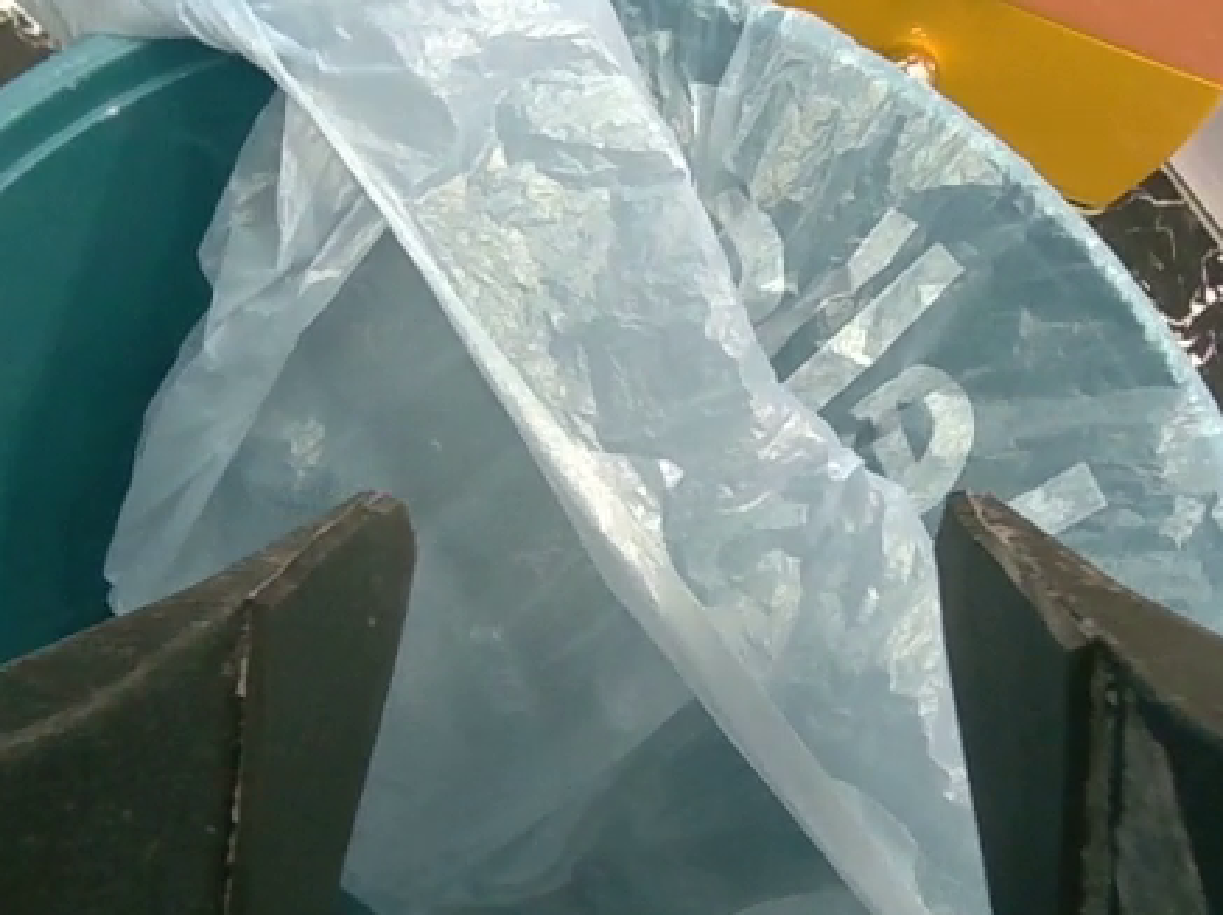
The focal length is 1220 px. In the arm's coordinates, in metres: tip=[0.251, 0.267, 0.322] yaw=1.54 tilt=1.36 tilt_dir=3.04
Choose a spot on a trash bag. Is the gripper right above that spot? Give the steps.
Trash bag: at (656, 300)
Spot straight below the gripper: (612, 587)
Offset right in the picture ≈ 0.003 m
Offset up in the picture ≈ 0.042 m
Picture right, in the arm's axes = (cos(yaw), sin(yaw)) = (cos(1.54), sin(1.54)) = (0.031, 1.000)
Picture up, in the arm's axes = (-sin(yaw), cos(yaw)) = (-1.000, 0.031)
Move = offset right × picture right + offset up × picture up = 0.003 × (0.031, 1.000) + 0.042 × (-1.000, 0.031) = (-0.042, 0.004) m
New position = tip + move = (0.251, 0.267) + (-0.042, 0.004) = (0.209, 0.271) m
Distance to move = √((-0.042)² + 0.004²) = 0.042 m
Lined up (within 0.02 m)? 0.042 ≥ 0.02, so no
